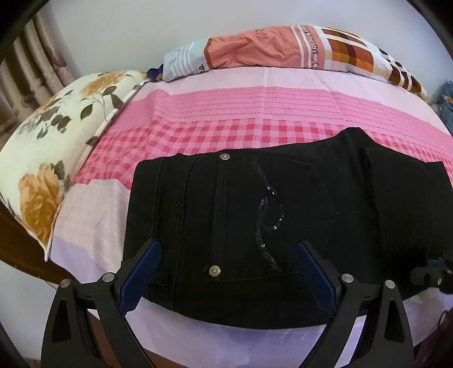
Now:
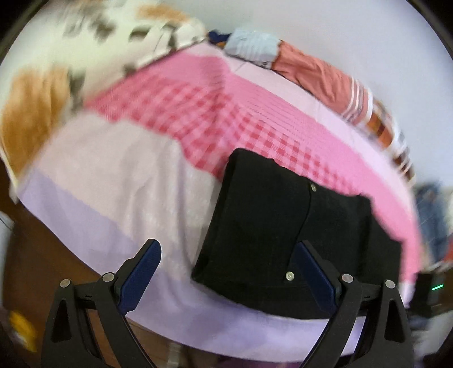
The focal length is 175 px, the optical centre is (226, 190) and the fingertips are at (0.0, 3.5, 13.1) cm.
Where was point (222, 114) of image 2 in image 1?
[149, 139]
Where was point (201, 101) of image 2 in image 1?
[142, 137]
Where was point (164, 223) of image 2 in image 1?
[112, 243]
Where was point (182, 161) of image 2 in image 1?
[122, 192]
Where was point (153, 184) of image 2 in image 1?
[107, 218]
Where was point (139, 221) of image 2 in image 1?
[100, 246]
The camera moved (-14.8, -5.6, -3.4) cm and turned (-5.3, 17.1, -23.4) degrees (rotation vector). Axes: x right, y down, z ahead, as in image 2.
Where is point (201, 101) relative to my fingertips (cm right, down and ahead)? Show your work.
Same point in image 1: (142, 137)
Lens distortion: too large to triangulate
Depth: about 28.0 cm
Right of the camera: about -4.5 cm
Down from the camera: about -15.8 cm
Offset = (right, down, depth) - fingertips = (-4.5, -15.8, 28.0) - (0.0, 3.5, 13.1) = (-4.5, -19.3, 14.9) cm
Between the fingers? no
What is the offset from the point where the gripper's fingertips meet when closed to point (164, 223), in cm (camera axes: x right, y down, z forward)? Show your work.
Same point in image 1: (112, 243)
Lens distortion: too large to triangulate
Depth: about 17.1 cm
Right of the camera: about -6.5 cm
Down from the camera: about 3.4 cm
Offset = (right, down, depth) - fingertips = (-6.5, 3.4, 17.1) - (0.0, 3.5, 13.1) = (-6.5, -0.1, 4.0) cm
Between the fingers? no
